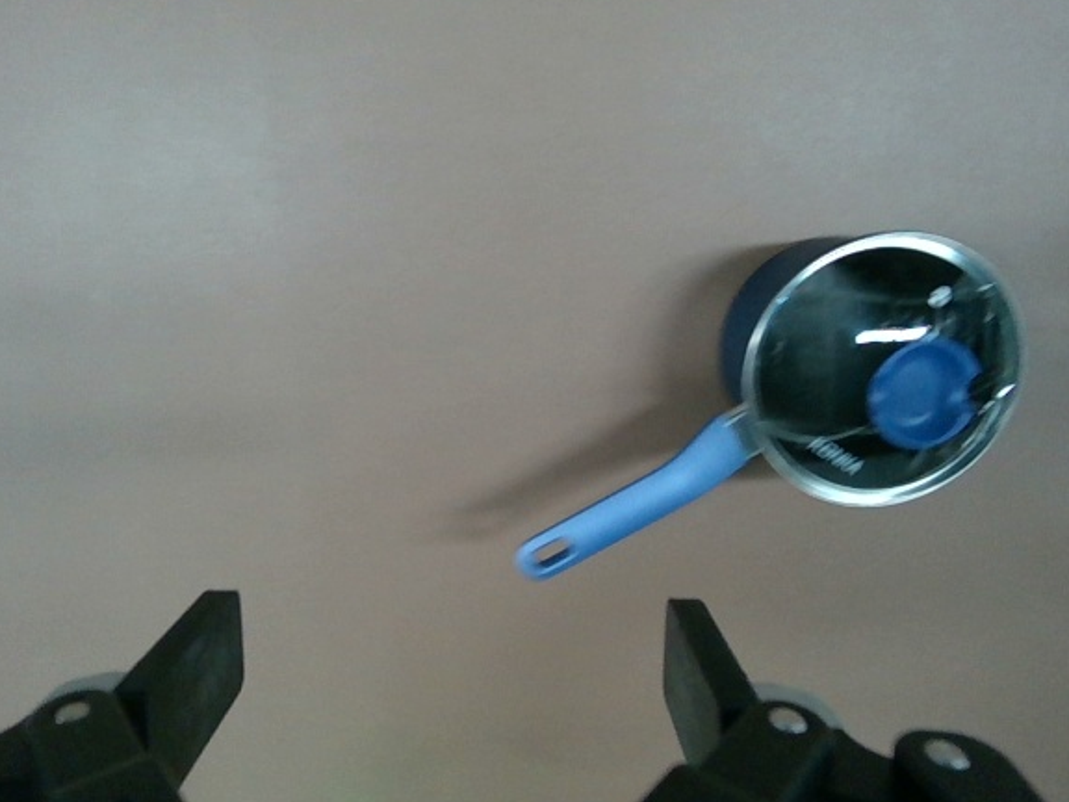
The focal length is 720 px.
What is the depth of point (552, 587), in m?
0.568
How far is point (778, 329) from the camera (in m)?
0.435
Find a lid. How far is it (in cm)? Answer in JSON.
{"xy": [884, 359], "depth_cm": 42.8}
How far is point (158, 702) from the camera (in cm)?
11.6
